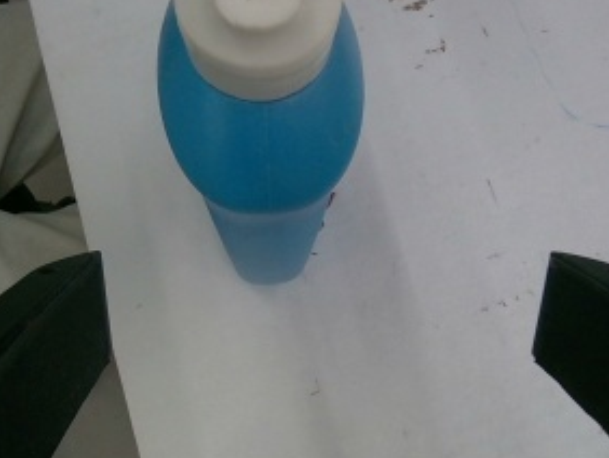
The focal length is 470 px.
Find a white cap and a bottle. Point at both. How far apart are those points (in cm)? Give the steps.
White cap: pixel (258, 29), depth ≈ 7.9 cm
Bottle: pixel (260, 85), depth ≈ 9.3 cm
Offset in the image plane ≈ 0.5 cm
Depth offset = 9.3 - 7.9 = 1.4 cm
Distance = sqrt(offset in the image plane^2 + depth offset^2) = sqrt(0.5^2 + 1.4^2) = 1.5 cm
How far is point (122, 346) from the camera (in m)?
0.264
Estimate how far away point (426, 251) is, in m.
0.275
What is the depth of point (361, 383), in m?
0.261
